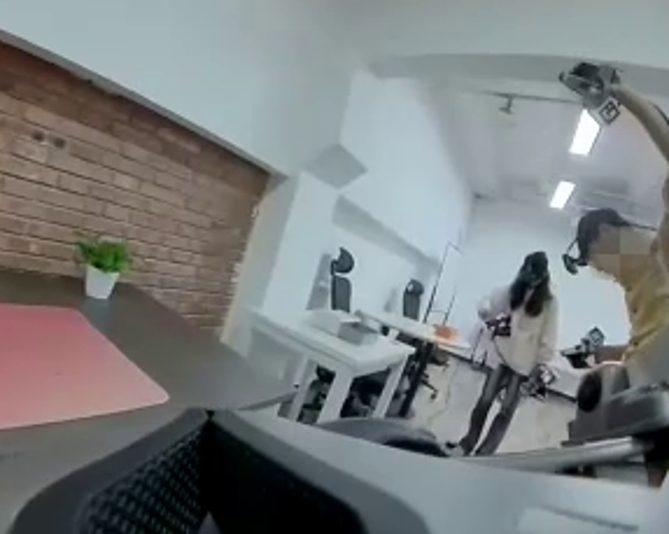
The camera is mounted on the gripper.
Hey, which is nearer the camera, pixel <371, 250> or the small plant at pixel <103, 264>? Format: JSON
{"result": "small plant at pixel <103, 264>"}
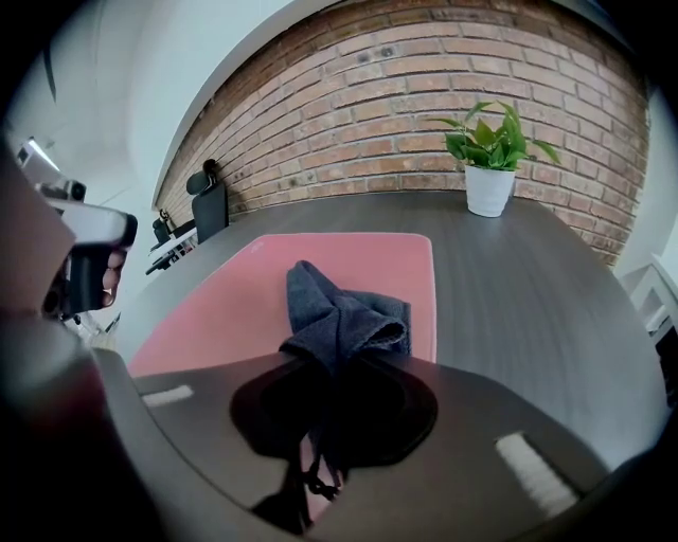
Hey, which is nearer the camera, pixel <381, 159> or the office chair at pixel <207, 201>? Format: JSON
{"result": "pixel <381, 159>"}
